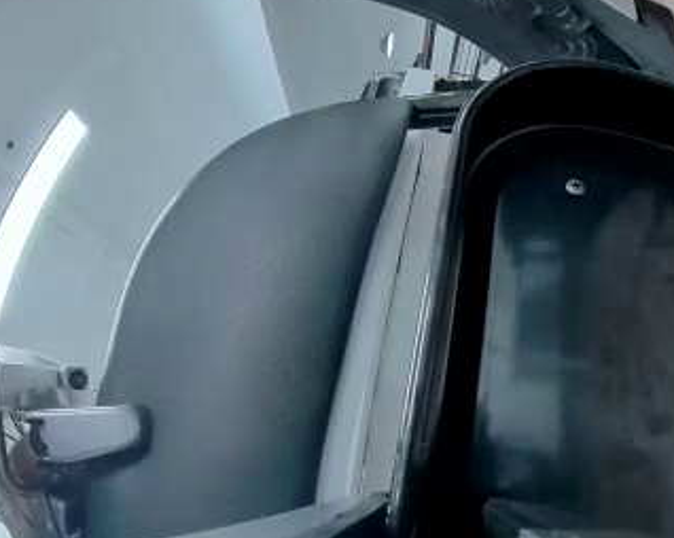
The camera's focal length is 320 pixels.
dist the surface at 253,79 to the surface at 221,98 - 0.43 m
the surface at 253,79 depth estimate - 2.79 m
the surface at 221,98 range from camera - 3.03 m
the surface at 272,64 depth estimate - 2.60 m
